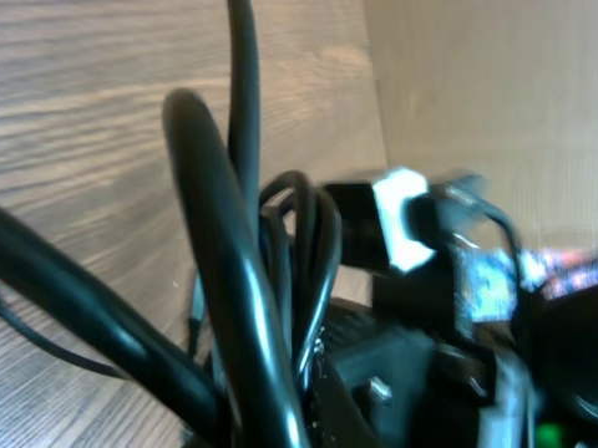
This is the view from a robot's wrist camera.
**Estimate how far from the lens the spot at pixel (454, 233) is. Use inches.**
Estimated at 6.8 in.

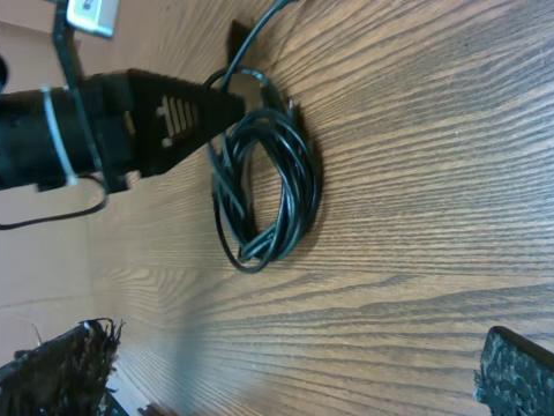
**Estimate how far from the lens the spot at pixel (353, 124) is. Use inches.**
Estimated at 8.5 in.

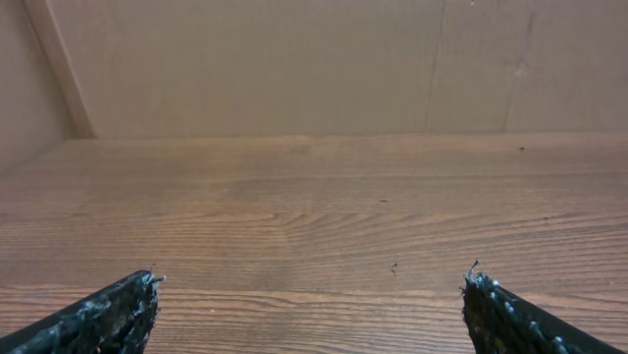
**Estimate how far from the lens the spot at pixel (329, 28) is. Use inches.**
Estimated at 20.9 in.

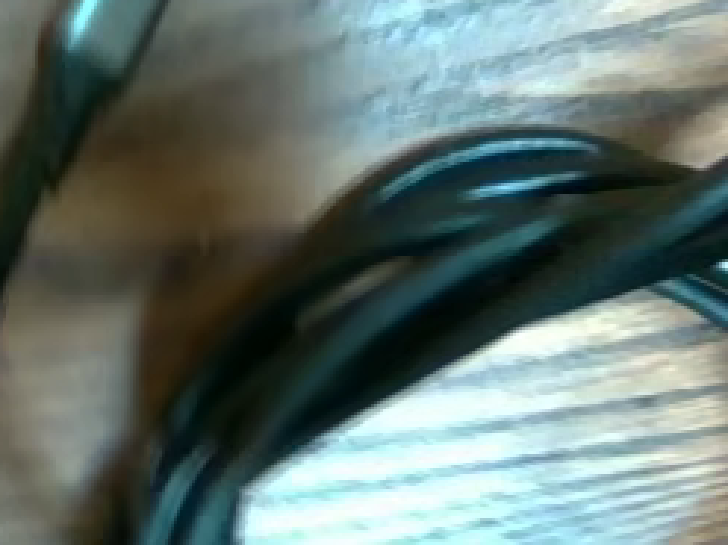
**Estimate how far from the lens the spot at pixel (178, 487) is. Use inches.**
Estimated at 4.6 in.

